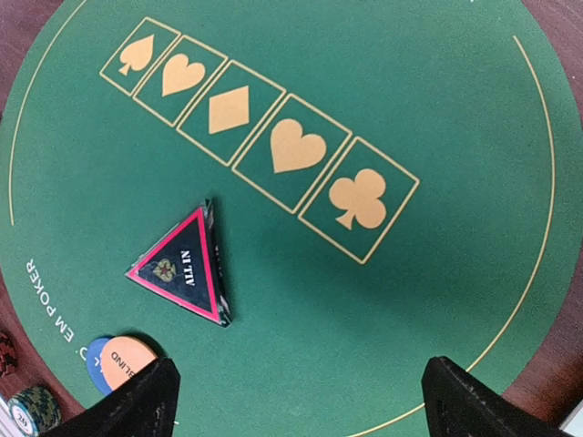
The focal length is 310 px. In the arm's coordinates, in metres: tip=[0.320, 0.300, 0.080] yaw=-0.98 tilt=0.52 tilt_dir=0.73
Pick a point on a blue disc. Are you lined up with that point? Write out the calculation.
Blue disc: pixel (96, 348)
Where the gripper would land: (310, 329)
Error right in the picture: about -0.142 m
Error up in the picture: about -0.024 m
Picture right, in the arm's axes = (cos(yaw), sin(yaw)) = (cos(-0.98), sin(-0.98)) = (0.557, -0.830)
Picture up, in the arm's axes = (-sin(yaw), cos(yaw)) = (0.830, 0.557)
Move = error right * picture right + error up * picture up = -0.142 * (0.557, -0.830) + (-0.024) * (0.830, 0.557) = (-0.099, 0.104) m
Target = tip + move = (0.320, 0.300) + (-0.099, 0.104) = (0.221, 0.404) m
Distance to move = sqrt((-0.099)^2 + 0.104^2) = 0.144 m
Lined up (within 0.02 m)? 0.144 >= 0.02, so no
